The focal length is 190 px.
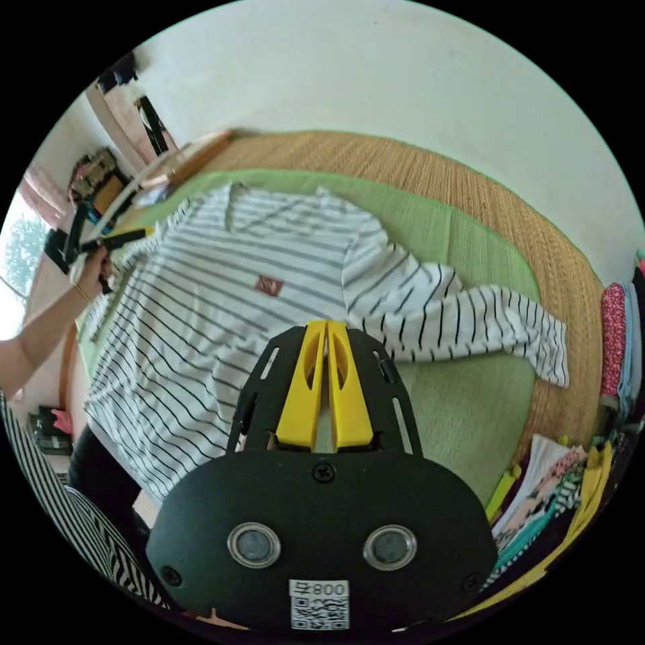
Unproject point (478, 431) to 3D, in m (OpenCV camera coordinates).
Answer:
(0.222, 0.151, 0.193)

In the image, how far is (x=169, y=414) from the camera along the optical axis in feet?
0.790

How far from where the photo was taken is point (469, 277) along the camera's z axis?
259 millimetres

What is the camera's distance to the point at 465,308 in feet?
0.719

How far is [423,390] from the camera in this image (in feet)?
0.728

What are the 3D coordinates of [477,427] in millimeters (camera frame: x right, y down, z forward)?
(220, 145, 195)

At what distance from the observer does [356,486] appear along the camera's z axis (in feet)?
0.134

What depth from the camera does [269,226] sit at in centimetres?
32.7

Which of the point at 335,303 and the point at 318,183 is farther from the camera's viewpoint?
the point at 318,183

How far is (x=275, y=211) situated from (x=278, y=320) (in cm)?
24.7

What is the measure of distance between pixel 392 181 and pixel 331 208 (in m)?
0.182

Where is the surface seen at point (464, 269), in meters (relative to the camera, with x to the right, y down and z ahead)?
(0.242, -0.102, 0.265)

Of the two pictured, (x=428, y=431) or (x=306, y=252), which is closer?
(x=428, y=431)

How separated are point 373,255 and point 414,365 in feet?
0.539

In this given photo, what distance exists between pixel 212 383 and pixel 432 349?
12.46 inches

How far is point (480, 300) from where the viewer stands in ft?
0.726

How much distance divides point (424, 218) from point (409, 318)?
239 mm

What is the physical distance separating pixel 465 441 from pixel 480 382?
0.088m

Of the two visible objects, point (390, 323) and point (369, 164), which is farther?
point (369, 164)

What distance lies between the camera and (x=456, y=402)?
211 mm

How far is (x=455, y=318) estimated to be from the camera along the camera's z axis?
0.220 metres
